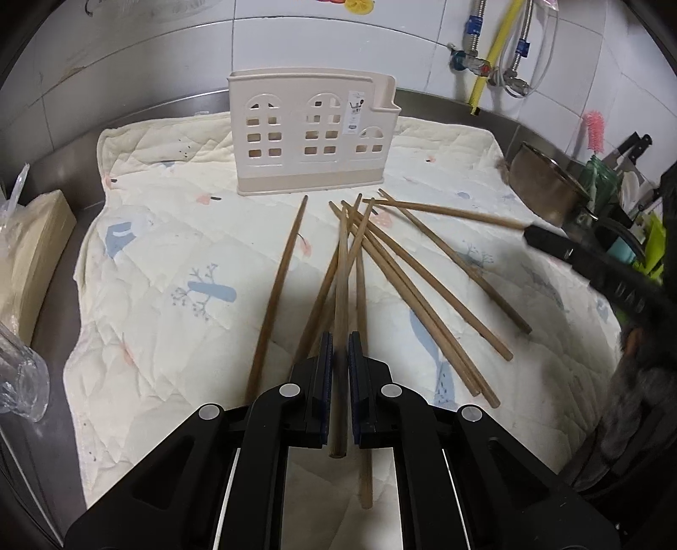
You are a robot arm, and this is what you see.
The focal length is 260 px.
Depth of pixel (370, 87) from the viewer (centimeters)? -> Somewhere near 21.9 centimeters.
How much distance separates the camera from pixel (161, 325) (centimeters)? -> Pixel (161, 325) sits about 16.9 centimeters away.
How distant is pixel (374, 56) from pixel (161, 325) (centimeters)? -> I'd say 44.9 centimeters.
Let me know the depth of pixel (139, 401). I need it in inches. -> I'd estimate 5.0 inches.
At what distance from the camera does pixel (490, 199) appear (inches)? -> Estimated at 14.2 inches.
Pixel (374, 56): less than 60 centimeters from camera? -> Yes.
